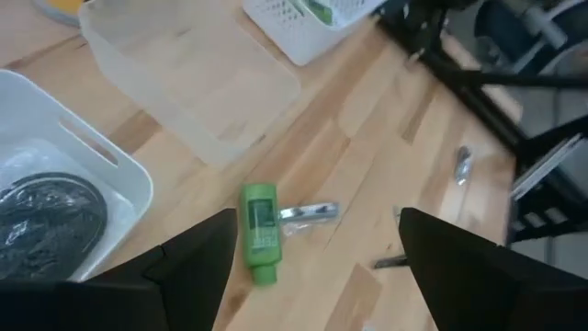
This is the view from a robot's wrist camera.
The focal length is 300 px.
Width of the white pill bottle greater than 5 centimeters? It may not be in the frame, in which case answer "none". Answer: none
Give the pixel coordinates of the green bottle. It may not be in the frame, in which case answer "none". Answer: (259,233)
